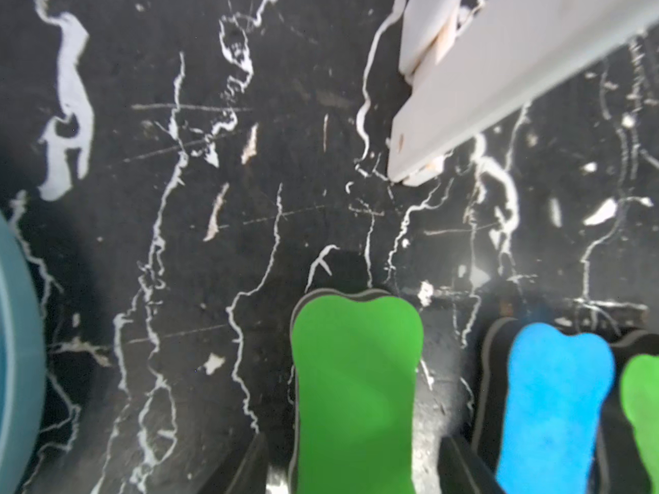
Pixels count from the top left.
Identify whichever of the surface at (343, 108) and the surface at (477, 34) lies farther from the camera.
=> The surface at (343, 108)
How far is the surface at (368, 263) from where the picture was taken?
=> Around 11.8 cm
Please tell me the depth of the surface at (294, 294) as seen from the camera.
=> Around 11.6 cm
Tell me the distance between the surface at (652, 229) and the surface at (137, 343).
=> Around 19.2 cm
